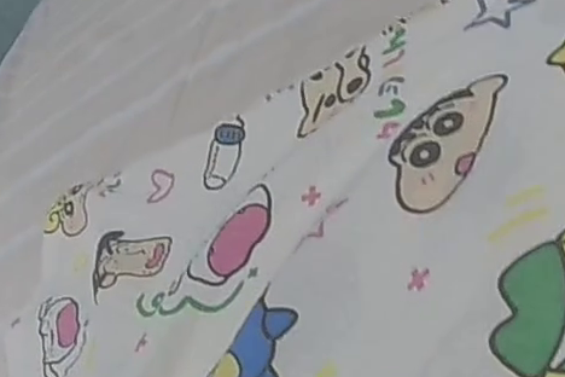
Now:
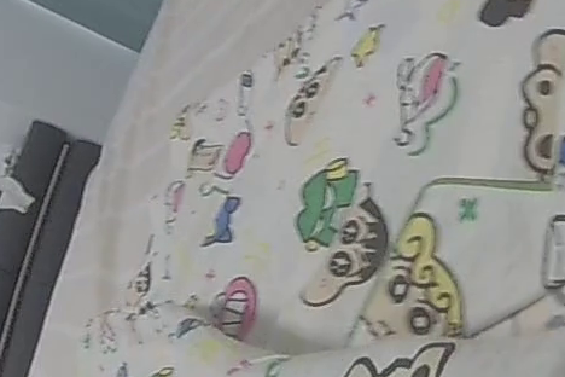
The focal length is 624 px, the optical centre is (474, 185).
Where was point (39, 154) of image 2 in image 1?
out of view
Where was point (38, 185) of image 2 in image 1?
out of view
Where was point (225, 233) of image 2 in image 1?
out of view
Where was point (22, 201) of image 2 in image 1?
out of view
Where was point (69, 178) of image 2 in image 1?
out of view
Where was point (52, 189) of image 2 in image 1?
out of view
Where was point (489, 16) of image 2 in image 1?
out of view
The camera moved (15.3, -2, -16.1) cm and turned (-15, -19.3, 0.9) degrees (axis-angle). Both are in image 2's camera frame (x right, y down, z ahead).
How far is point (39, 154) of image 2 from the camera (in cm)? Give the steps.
Same point in image 1: out of view, so can't triangulate
Estimated depth ~ 210.5 cm
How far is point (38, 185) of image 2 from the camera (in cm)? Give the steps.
Same point in image 1: out of view, so can't triangulate
Estimated depth ~ 207.5 cm
